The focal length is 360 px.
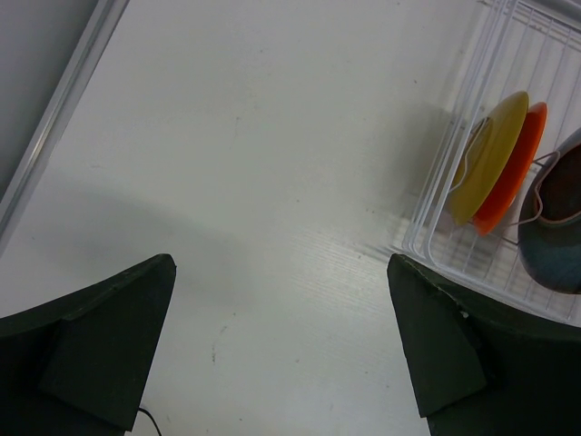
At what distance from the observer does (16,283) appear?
389 millimetres

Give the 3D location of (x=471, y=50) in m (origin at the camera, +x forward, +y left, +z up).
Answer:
(0.470, -0.239, 0.231)

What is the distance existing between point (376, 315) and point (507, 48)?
1.314 ft

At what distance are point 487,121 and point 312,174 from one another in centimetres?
19.4

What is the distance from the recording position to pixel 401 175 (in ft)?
1.460

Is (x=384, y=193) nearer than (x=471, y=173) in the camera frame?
No

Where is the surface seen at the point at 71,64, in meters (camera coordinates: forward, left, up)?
(0.419, 0.265, 0.189)

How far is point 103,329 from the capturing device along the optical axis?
9.5cm

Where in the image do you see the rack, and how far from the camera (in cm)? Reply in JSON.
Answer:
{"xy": [435, 230], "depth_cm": 44.6}

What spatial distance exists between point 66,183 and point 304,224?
278mm

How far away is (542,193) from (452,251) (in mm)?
117

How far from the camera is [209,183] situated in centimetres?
41.9

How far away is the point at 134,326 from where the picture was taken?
4.49 inches

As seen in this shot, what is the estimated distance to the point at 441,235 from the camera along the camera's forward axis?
44.5cm

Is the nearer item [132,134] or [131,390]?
[131,390]

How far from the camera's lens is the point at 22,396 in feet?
0.223

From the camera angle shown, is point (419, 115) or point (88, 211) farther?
point (419, 115)

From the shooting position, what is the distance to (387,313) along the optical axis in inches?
16.92
